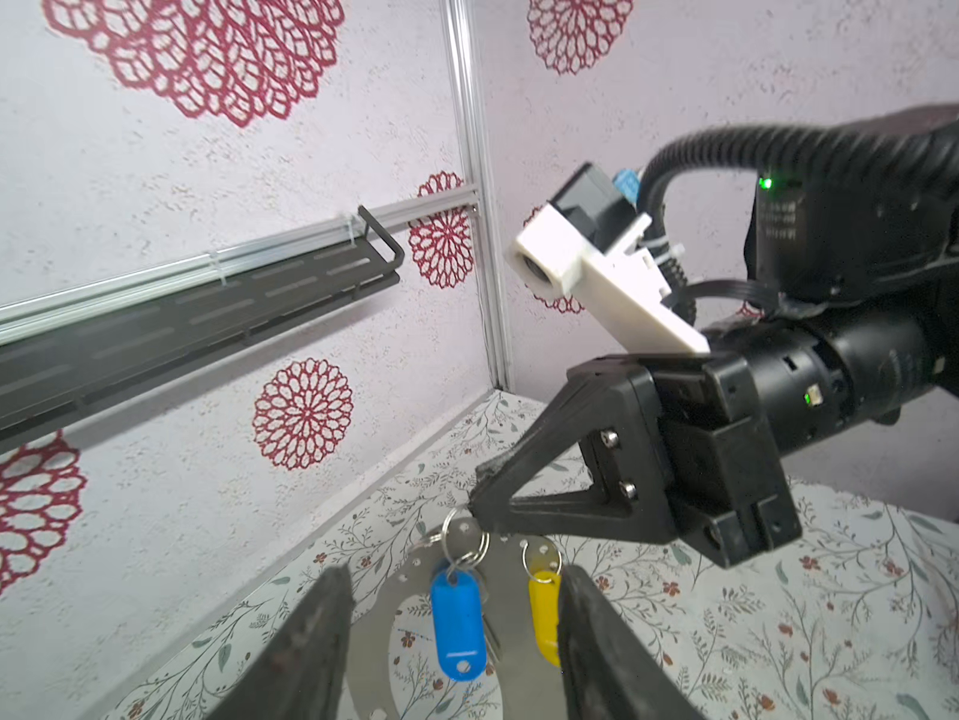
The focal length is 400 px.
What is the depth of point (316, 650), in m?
0.072
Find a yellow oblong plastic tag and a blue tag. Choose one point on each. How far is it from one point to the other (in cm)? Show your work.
Yellow oblong plastic tag: pixel (543, 591), depth: about 17.5 cm
Blue tag: pixel (456, 598), depth: about 17.3 cm
Gap in the image plane: about 3.8 cm
Depth gap = 17.5 - 17.3 = 0.2 cm
Distance = sqrt(gap in the image plane^2 + depth gap^2) = sqrt(3.8^2 + 0.2^2) = 3.8 cm
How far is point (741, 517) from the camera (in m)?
0.135
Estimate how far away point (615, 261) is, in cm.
16.4
